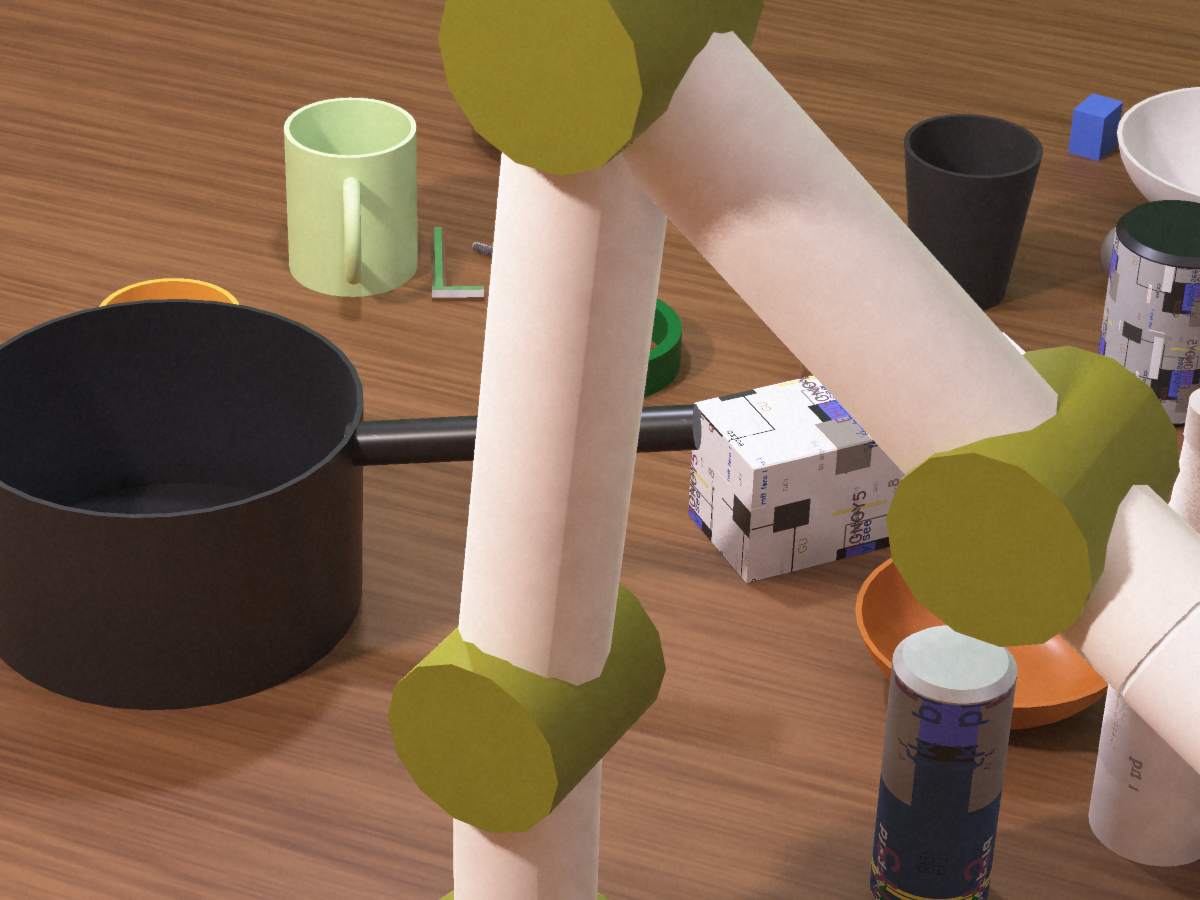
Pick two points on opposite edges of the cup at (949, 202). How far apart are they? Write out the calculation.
Actual size ≈ 7.1 cm
Opposite edges: (906, 191), (1023, 222)
Size in pixels = √((1023 - 906)² + (222 - 191)²) = 121 px
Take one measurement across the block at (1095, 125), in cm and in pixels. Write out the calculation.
Actual size ≈ 4.3 cm
Opposite edges: (1091, 158), (1099, 95)
Size in pixels = √((1099 - 1091)² + (158 - 95)²) = 64 px
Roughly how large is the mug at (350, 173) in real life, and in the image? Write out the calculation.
Actual size ≈ 12.2 cm
Opposite edges: (350, 98), (352, 296)
Size in pixels = √((352 - 350)² + (296 - 98)²) = 198 px
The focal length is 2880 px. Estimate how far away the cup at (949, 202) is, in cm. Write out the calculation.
Depth = focal length · actual size / size in pixels = 2880 · 7.1 / 121 = 169.0 cm
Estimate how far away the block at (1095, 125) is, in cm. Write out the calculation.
Depth = focal length · actual size / size in pixels = 2880 · 4.3 / 64 = 193.5 cm
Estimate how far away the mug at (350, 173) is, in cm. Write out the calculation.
Depth = focal length · actual size / size in pixels = 2880 · 12.2 / 198 = 177.5 cm
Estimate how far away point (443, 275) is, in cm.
173.9
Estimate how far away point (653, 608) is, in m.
1.473
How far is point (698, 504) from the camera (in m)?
1.528
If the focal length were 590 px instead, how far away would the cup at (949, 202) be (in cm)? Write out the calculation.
Depth = focal length · actual size / size in pixels = 590 · 7.1 / 121 = 34.6 cm
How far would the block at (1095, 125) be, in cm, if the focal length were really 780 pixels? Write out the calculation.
Depth = focal length · actual size / size in pixels = 780 · 4.3 / 64 = 52.4 cm
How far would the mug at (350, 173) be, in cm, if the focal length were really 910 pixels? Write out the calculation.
Depth = focal length · actual size / size in pixels = 910 · 12.2 / 198 = 56.1 cm
